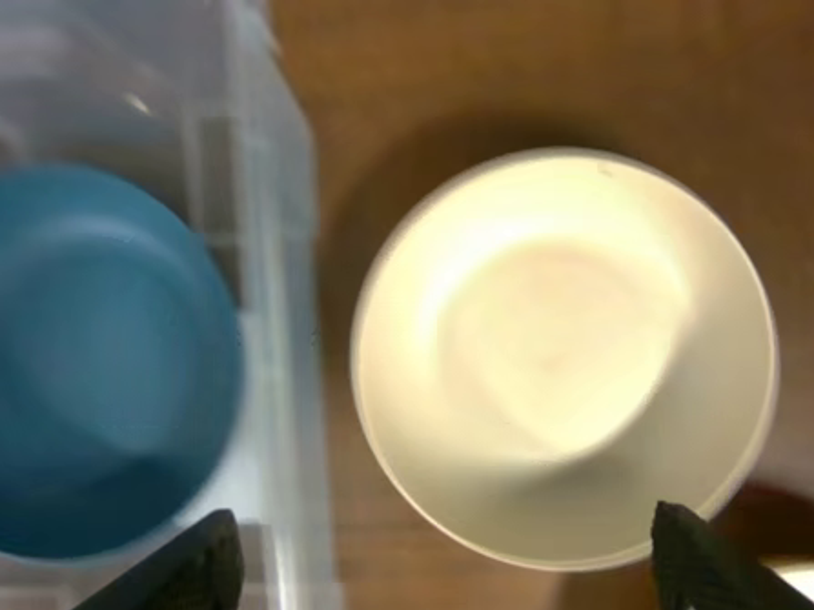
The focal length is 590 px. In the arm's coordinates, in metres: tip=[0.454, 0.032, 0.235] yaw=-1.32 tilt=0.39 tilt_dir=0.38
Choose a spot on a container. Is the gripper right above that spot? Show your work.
Container: pixel (132, 88)
Going straight down, the gripper lands at: (457, 370)
Error right in the picture ≈ -0.166 m
Error up in the picture ≈ 0.146 m
Picture right, in the arm's axes = (cos(yaw), sin(yaw)) = (cos(-1.32), sin(-1.32)) = (0.248, -0.969)
Picture up, in the arm's axes = (-sin(yaw), cos(yaw)) = (0.969, 0.248)
Move = error right × picture right + error up × picture up = -0.166 × (0.248, -0.969) + 0.146 × (0.969, 0.248) = (0.100, 0.197) m
Target = tip + move = (0.454, 0.032) + (0.100, 0.197) = (0.554, 0.229) m
Distance to move = √(0.100² + 0.197²) = 0.221 m
Lined up (within 0.02 m)? 0.221 ≥ 0.02, so no
